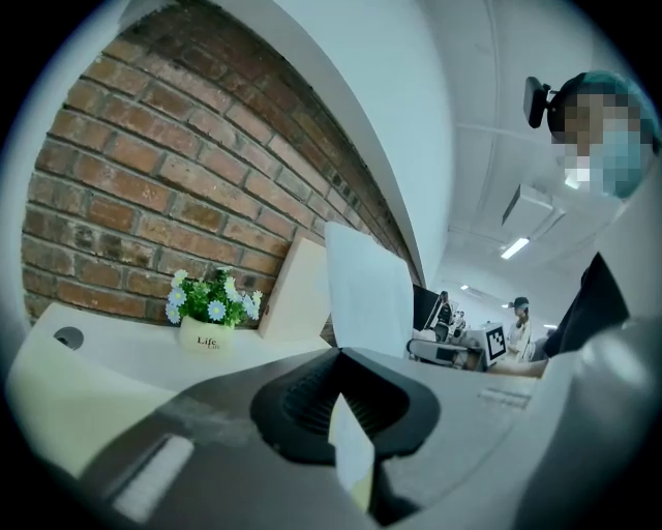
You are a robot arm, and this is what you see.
The straight-line distance between the surface at column 454, row 345 and the surface at column 199, row 299 is 46.0cm.
The range from the camera to the surface at column 307, row 186 is 42.7cm.
The surface at column 457, row 239 appears at a camera distance of 299.6cm.
The range from the camera to the surface at column 307, row 199 is 44.3cm.
